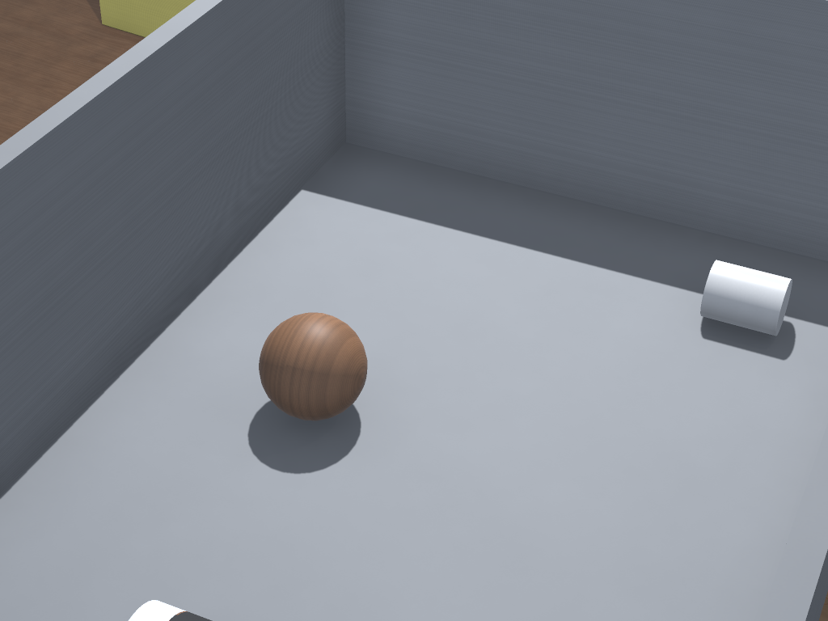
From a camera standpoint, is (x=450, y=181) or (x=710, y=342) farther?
(x=450, y=181)

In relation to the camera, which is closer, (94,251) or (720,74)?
(94,251)

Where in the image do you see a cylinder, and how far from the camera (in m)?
(745, 297), 0.834 m

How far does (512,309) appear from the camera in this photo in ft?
2.842

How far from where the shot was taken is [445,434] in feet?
2.548

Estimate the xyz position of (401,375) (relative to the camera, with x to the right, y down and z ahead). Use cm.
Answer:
(-0.7, 3.6, 81.5)

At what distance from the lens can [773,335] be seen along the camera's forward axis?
843 mm

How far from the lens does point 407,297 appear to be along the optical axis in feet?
2.868

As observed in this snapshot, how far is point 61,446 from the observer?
0.764 meters

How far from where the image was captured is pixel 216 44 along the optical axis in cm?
81.6

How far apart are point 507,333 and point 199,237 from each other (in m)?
0.186

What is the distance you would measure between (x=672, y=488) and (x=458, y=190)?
0.298 meters

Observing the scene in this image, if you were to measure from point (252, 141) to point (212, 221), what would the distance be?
0.058 metres

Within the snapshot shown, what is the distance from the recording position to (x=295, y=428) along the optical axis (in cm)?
77.8

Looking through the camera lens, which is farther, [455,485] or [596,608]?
[455,485]

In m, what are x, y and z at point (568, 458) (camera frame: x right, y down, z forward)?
(0.080, 0.077, 0.763)

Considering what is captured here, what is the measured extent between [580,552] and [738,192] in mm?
301

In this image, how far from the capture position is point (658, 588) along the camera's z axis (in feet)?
2.272
